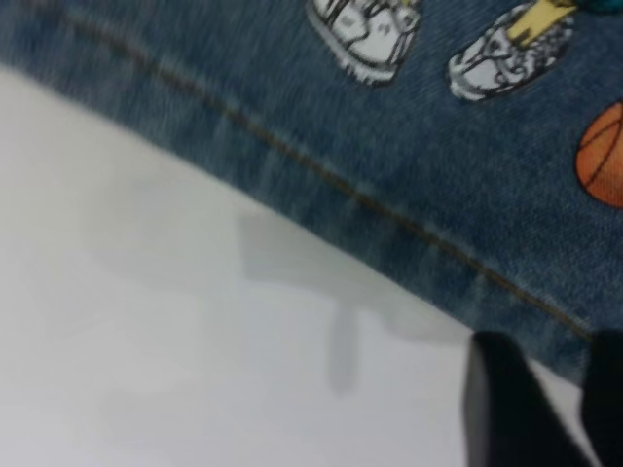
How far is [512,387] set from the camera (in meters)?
0.102

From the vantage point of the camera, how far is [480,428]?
0.095 meters

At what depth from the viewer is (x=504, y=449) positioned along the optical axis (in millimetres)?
85

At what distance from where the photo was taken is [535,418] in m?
0.094

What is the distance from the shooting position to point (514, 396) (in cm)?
10.0
